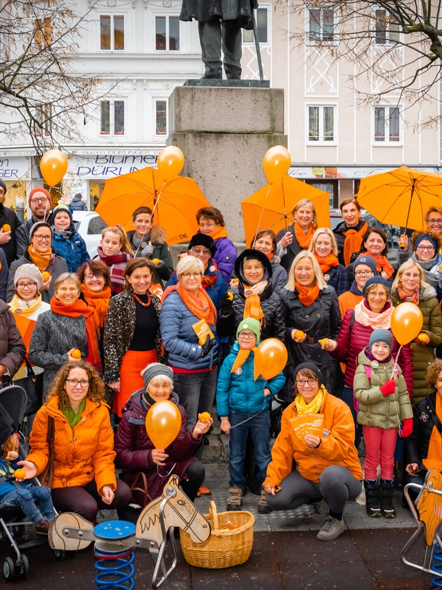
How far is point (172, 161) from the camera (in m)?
7.66
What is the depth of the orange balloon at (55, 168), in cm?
809.4
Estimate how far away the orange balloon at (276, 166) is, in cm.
765.6
